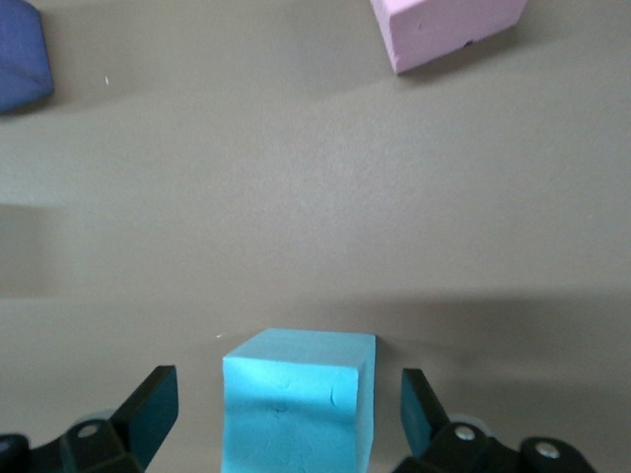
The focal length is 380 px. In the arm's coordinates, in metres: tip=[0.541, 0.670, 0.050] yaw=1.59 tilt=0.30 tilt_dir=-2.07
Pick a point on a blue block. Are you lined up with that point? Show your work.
Blue block: at (25, 69)
Spot straight below the gripper: (292, 377)
Offset right in the image: about -0.188 m
Offset up in the image: about 0.174 m
Image right, in the arm's axes = (cos(yaw), sin(yaw)) = (cos(1.59), sin(1.59)) = (-0.019, 1.000)
Image up, in the arm's axes = (-sin(yaw), cos(yaw)) = (-1.000, -0.019)
Move = offset right * image right + offset up * image up = -0.188 * (-0.019, 1.000) + 0.174 * (-1.000, -0.019) = (-0.170, -0.191) m
Goal = tip + move = (0.541, 0.670) + (-0.170, -0.191) = (0.371, 0.479) m
Distance to move = sqrt((-0.170)^2 + (-0.191)^2) = 0.256 m
Lined up (within 0.02 m)? 0.256 >= 0.02, so no
